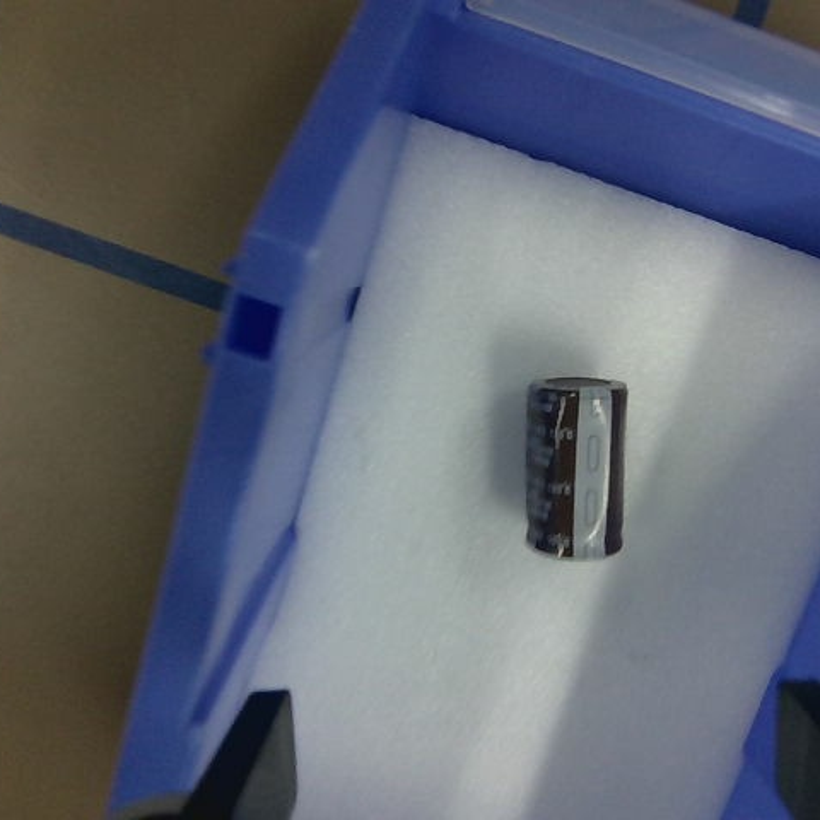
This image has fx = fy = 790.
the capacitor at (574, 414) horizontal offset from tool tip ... 2.1 centimetres right
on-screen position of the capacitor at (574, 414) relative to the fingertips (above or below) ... above
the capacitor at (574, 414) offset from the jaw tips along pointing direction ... 9.4 centimetres
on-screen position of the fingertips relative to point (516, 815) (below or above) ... above
